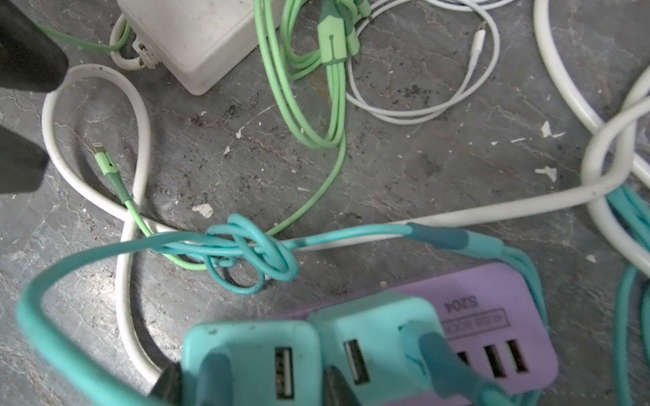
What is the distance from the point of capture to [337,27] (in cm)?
18.4

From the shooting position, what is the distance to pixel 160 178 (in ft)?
0.604

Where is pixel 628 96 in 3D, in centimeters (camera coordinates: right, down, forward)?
(16.8, -5.8, 22.5)

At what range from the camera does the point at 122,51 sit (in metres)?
0.199

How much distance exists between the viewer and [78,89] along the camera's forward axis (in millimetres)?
190

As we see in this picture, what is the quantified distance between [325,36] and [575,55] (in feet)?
0.507

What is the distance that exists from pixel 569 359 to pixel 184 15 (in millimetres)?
270

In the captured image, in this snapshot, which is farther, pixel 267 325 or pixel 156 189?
pixel 156 189

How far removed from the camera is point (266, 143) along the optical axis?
0.196m

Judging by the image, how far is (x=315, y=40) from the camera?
0.709ft

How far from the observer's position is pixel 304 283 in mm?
180

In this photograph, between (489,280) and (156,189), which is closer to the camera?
(489,280)

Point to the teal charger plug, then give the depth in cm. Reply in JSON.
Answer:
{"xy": [252, 346], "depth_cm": 8.7}

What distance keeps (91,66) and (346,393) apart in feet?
0.715

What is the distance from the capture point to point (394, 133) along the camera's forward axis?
0.206m

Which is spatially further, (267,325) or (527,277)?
(527,277)

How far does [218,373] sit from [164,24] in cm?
18.5

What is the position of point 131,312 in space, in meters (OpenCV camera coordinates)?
(-0.112, 0.060, 0.165)

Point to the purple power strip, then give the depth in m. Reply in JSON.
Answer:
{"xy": [508, 289], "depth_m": 0.161}
